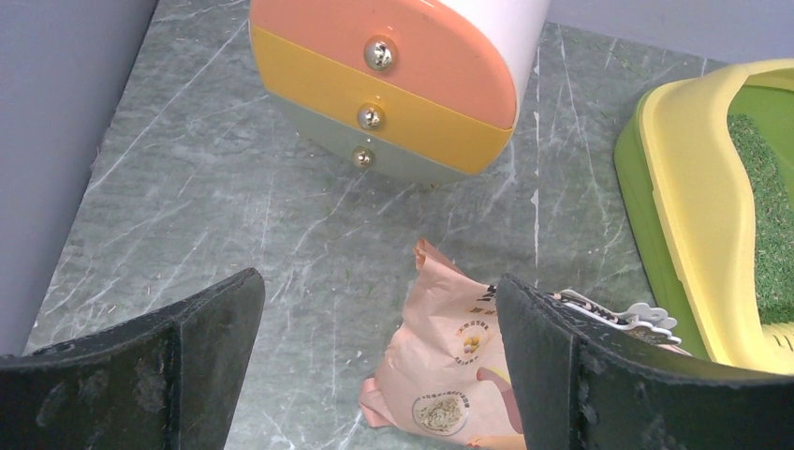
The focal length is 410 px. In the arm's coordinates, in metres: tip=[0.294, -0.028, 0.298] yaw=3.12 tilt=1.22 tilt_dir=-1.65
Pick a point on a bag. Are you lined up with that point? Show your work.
Bag: pixel (436, 393)
Spot straight below the gripper: (345, 333)
Error right in the picture: about 0.075 m
Error up in the picture: about -0.053 m
Picture right, in the arm's axes = (cos(yaw), sin(yaw)) = (cos(3.12), sin(3.12)) = (-1.000, 0.022)
Picture up, in the arm's axes = (-sin(yaw), cos(yaw)) = (-0.022, -1.000)
Move = error right * picture right + error up * picture up = 0.075 * (-1.000, 0.022) + (-0.053) * (-0.022, -1.000) = (-0.074, 0.055) m
Goal = tip + move = (0.294, -0.028) + (-0.074, 0.055) = (0.220, 0.027) m
Length of the move = sqrt((-0.074)^2 + 0.055^2) = 0.092 m
Lined up (within 0.02 m)? 0.092 >= 0.02, so no
